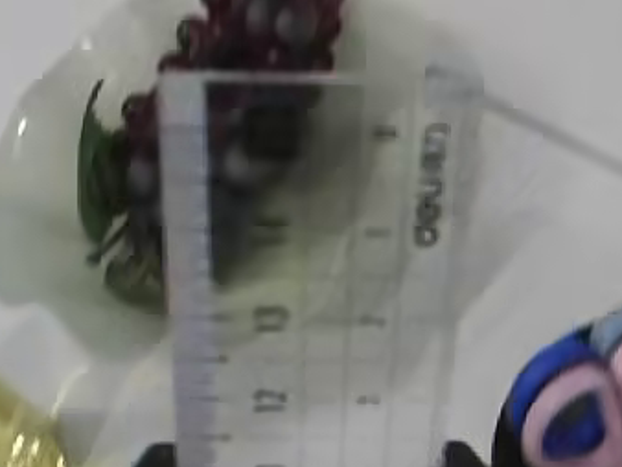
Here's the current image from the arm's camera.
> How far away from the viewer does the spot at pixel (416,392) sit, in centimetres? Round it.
10
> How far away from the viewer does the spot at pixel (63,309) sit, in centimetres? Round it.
38
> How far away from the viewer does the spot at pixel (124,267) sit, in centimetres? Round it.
43
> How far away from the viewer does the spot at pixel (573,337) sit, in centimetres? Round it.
23
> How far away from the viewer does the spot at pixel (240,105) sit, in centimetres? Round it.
8
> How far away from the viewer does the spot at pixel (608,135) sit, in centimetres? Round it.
41
